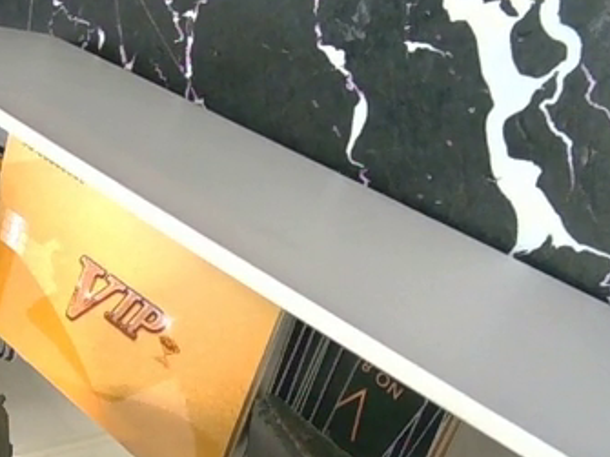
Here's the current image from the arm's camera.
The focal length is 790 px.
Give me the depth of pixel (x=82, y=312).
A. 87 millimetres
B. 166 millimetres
B
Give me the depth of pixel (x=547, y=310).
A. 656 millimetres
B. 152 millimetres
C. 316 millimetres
B
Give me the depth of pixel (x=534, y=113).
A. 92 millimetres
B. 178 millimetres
B
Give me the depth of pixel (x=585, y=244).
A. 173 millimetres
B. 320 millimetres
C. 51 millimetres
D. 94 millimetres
A
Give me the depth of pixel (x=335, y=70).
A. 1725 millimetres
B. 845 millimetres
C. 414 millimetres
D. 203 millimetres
D
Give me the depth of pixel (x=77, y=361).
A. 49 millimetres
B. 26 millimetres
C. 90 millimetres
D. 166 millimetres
D
